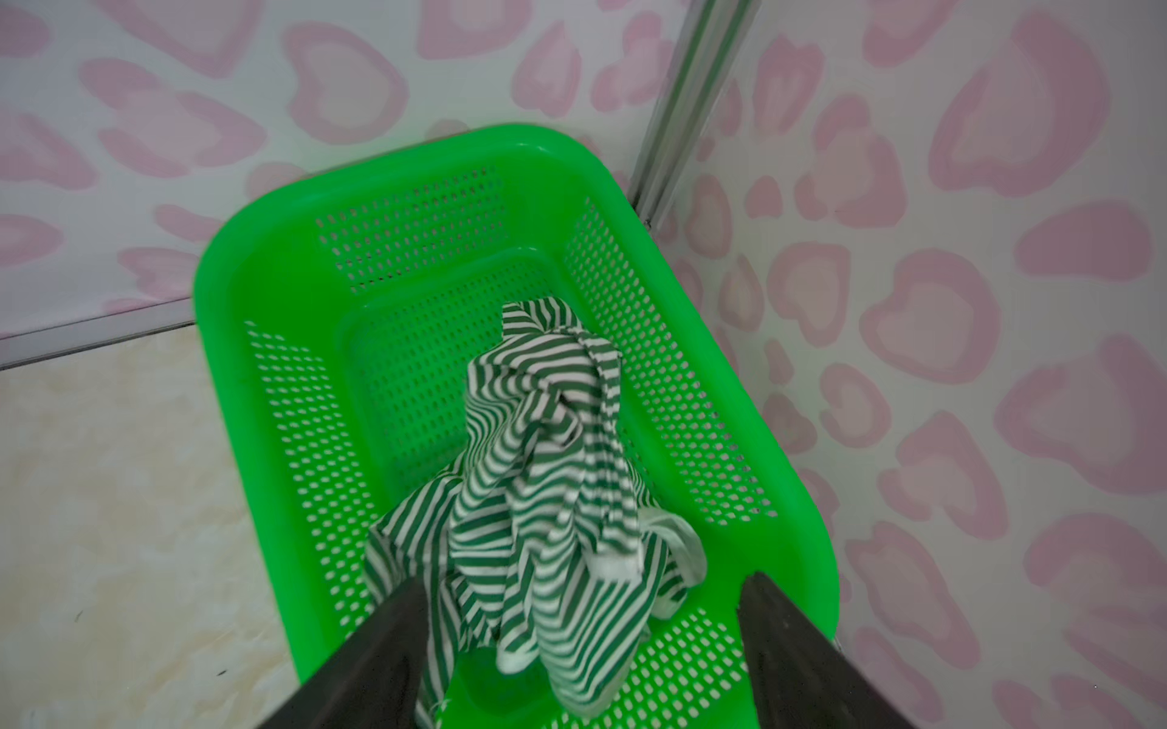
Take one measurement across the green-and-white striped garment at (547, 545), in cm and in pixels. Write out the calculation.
Physical span: about 17.9 cm
Endpoints: (435, 478), (667, 618)
Apparent span = sqrt((667 - 435)^2 + (618 - 478)^2) = 271 px
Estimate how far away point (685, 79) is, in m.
0.306
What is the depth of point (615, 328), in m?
0.328
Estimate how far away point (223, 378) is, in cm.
21.5
